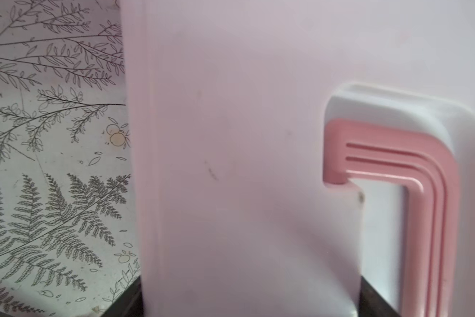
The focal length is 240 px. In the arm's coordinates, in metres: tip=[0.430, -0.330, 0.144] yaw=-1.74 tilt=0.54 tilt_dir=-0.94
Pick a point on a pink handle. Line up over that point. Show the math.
Pink handle: pixel (404, 158)
Where the gripper would land: (191, 196)
Gap right in the image ~ 0.045 m
Gap up in the image ~ 0.048 m
Image right, in the arm's axes = (cos(yaw), sin(yaw)) = (cos(-1.74), sin(-1.74)) = (-0.168, -0.986)
Image up, in the arm's axes = (-sin(yaw), cos(yaw)) = (0.986, -0.168)
Move = gap right * image right + gap up * image up = 0.045 * (-0.168, -0.986) + 0.048 * (0.986, -0.168) = (0.040, -0.052) m
Target = tip + move = (0.430, -0.330) + (0.040, -0.052) = (0.470, -0.382) m
Length of the move = sqrt(0.040**2 + (-0.052)**2) = 0.066 m
Already lined up (within 0.02 m)? 0.066 >= 0.02, so no
